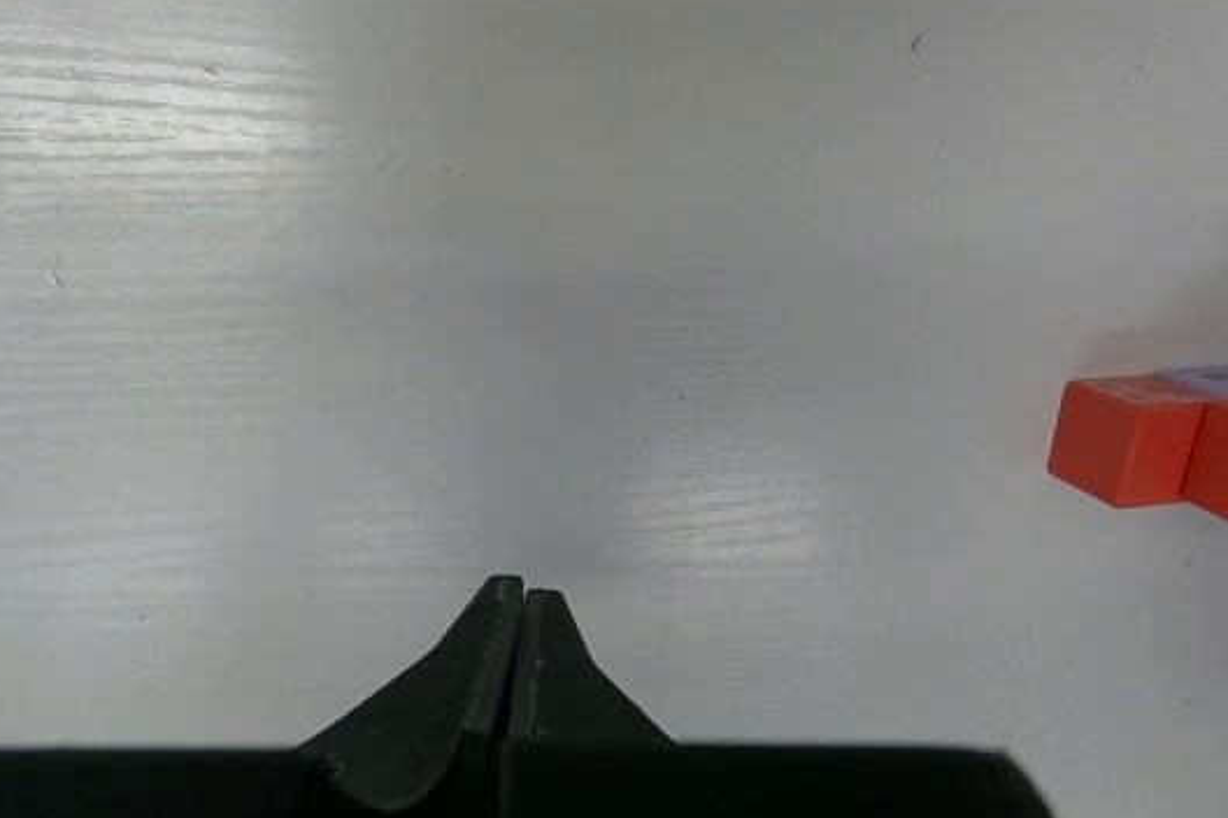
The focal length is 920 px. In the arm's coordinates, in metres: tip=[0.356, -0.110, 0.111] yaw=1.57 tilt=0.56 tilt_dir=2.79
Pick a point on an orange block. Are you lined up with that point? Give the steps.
Orange block: at (1124, 433)
Going straight down, the gripper lands at: (457, 433)
Error right in the picture ≈ 0.182 m
Error up in the picture ≈ -0.002 m
Picture right, in the arm's axes = (cos(yaw), sin(yaw)) = (cos(1.57), sin(1.57)) = (0.001, 1.000)
Picture up, in the arm's axes = (-sin(yaw), cos(yaw)) = (-1.000, 0.001)
Move = error right * picture right + error up * picture up = 0.182 * (0.001, 1.000) + (-0.002) * (-1.000, 0.001) = (0.002, 0.182) m
New position = tip + move = (0.356, -0.110) + (0.002, 0.182) = (0.358, 0.072) m
Distance to move = sqrt(0.002^2 + 0.182^2) = 0.182 m
Lined up (within 0.02 m)? 0.182 >= 0.02, so no
